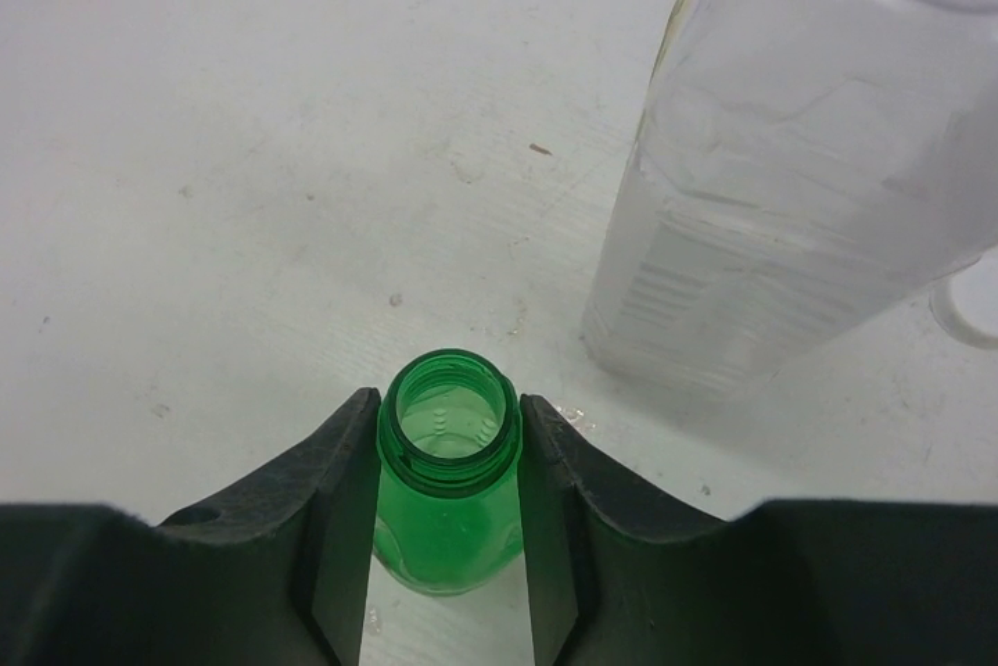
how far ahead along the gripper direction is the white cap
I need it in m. 0.097
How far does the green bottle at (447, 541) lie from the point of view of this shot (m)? 0.136
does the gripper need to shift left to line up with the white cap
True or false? False.
